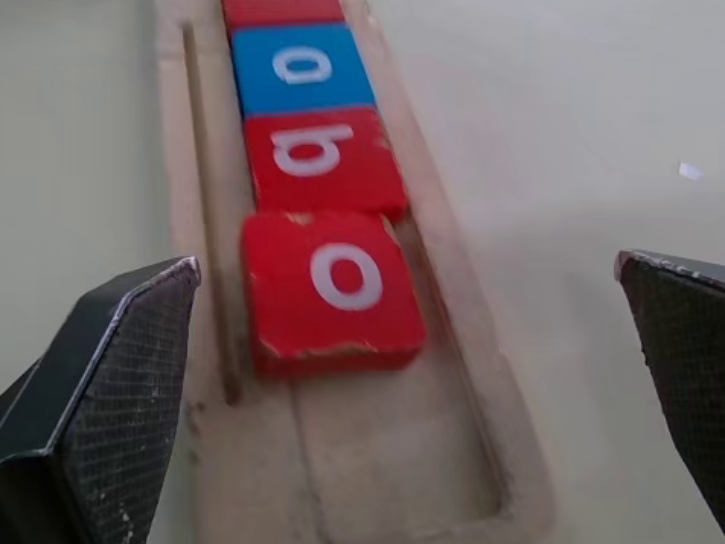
how far away is the point at 360,284 from the camera in this shot
I need it in centimeters. No need to be exact. Tell me briefly.
=> Estimated at 11 centimetres.
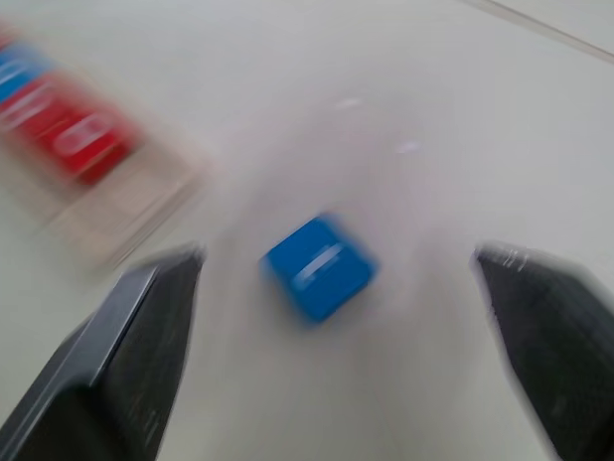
how far away is the point at 147,181 from the camera in this shot
I need it in centimeters. No need to be exact. Tell me briefly.
=> Estimated at 17 centimetres.
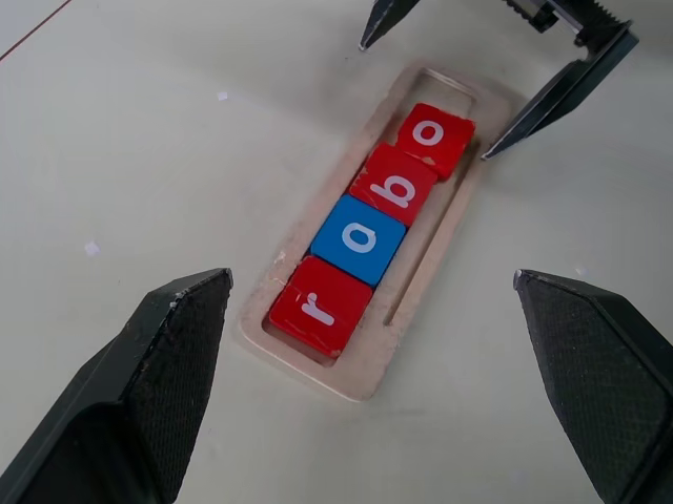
how far away is the point at 197,395 from the camera in this shot
I need it in centimeters. No need to be exact. Tell me briefly.
=> Estimated at 8 centimetres.
